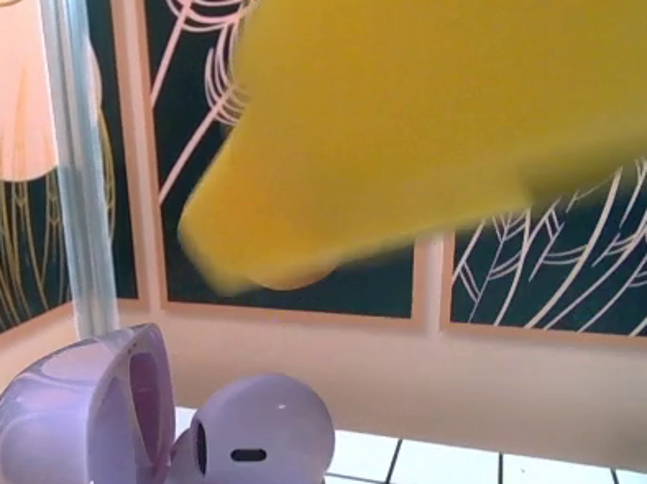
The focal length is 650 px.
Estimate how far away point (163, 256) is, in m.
0.827
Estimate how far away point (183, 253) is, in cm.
81.5
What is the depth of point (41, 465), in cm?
6.9
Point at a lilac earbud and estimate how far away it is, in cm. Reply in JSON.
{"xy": [263, 433], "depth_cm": 7.5}
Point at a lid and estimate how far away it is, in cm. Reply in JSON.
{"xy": [81, 430], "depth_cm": 6.9}
